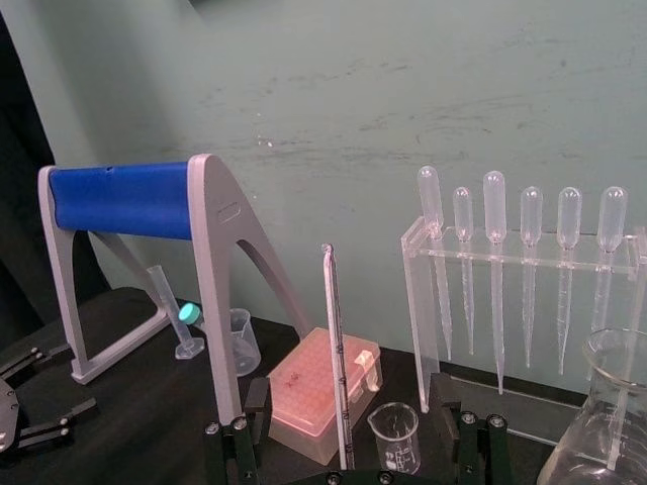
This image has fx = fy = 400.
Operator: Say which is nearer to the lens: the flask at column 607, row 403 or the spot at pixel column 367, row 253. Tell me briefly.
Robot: The flask at column 607, row 403 is closer.
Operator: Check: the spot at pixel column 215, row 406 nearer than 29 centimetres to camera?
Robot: No.
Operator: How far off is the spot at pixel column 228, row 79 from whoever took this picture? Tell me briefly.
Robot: Its depth is about 75.7 centimetres.
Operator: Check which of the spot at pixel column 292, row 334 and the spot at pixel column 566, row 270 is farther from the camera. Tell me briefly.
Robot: The spot at pixel column 292, row 334, by depth.
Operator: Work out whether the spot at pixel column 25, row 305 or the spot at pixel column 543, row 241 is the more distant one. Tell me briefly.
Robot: The spot at pixel column 25, row 305 lies farther out.
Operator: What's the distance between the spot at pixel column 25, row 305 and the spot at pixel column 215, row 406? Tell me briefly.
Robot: Around 68.9 centimetres, point to point.
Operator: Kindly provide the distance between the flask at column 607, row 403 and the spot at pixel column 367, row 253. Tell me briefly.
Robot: Looks like 56.1 centimetres.
